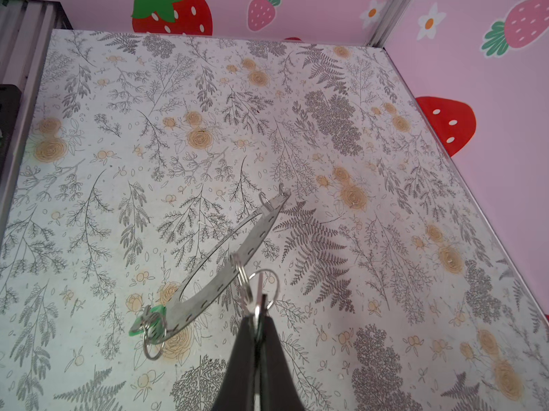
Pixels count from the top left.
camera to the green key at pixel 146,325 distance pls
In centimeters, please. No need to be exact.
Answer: 24 cm
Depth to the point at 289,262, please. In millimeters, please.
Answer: 317 mm
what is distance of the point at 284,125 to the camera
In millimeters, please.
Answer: 416 mm
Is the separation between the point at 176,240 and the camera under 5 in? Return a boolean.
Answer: False
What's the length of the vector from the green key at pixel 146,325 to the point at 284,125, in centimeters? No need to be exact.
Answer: 35 cm
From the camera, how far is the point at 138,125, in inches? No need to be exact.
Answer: 13 in
